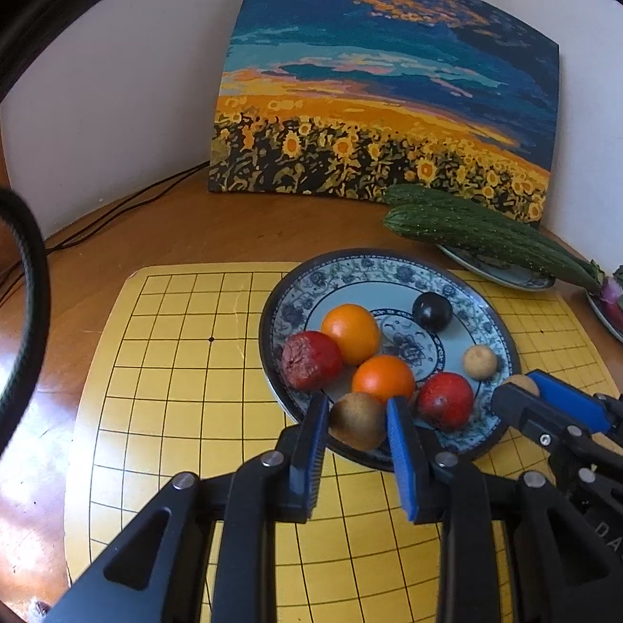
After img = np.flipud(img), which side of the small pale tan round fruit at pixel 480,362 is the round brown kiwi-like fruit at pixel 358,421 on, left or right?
left
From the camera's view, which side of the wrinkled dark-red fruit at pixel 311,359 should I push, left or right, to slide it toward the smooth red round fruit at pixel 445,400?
left
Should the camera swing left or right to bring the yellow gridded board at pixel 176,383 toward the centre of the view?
left
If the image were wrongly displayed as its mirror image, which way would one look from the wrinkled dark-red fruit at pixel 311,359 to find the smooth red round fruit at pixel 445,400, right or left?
left
